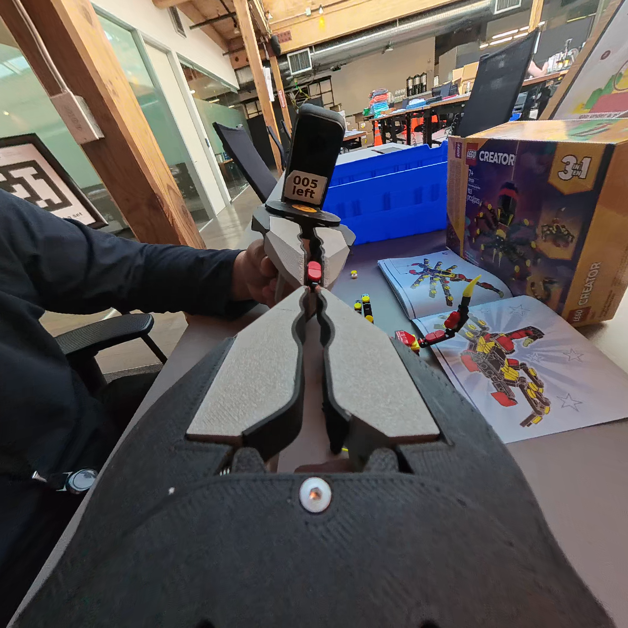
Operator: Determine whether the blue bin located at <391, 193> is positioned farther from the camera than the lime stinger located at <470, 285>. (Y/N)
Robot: Y
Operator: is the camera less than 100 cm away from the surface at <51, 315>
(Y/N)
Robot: N
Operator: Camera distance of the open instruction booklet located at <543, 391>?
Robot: about 18.3 cm
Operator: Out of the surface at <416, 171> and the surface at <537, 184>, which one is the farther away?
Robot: the surface at <416, 171>
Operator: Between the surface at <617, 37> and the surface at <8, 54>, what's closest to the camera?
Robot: the surface at <617, 37>
